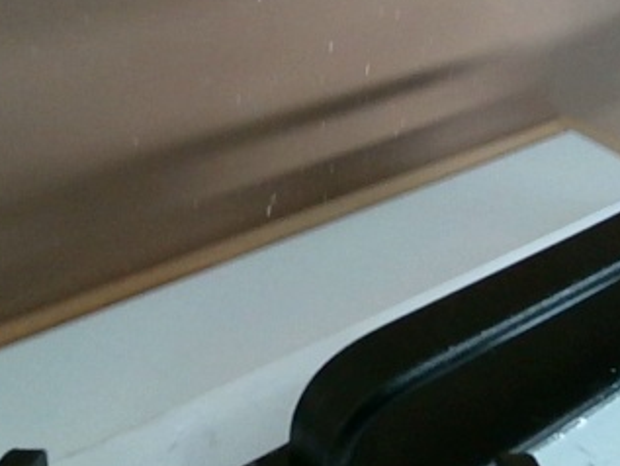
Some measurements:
- nearest pick (the white panel @ (x=120, y=380), the point at (x=497, y=410)): point at (x=497, y=410)
- estimated depth of the point at (x=151, y=410) (mm): 265
- measured depth of the point at (x=437, y=10) (mm): 325
- the point at (x=450, y=322) distance to camera (mm): 166
- depth gap the point at (x=225, y=112) vs the point at (x=259, y=414) (mm): 105
